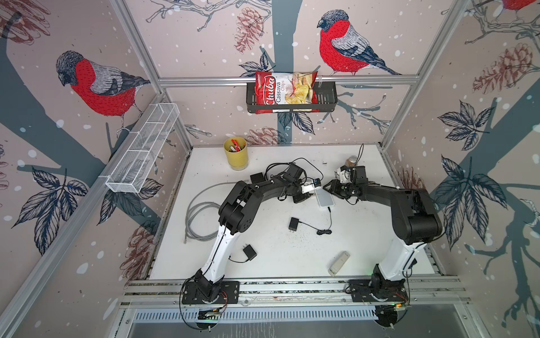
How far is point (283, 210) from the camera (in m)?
0.96
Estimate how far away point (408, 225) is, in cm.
50.5
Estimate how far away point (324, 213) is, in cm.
95.0
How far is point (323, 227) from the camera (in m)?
0.91
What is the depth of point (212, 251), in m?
0.63
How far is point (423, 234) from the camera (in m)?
0.51
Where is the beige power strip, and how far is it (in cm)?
(342, 258), 79.0 cm
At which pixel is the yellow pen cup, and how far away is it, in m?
(235, 148), 1.059 m
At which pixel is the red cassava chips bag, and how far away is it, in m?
(270, 88), 0.888 m
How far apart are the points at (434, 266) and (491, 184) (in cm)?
39.9
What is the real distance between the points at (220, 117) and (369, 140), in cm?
89.7
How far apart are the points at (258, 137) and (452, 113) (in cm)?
90.6
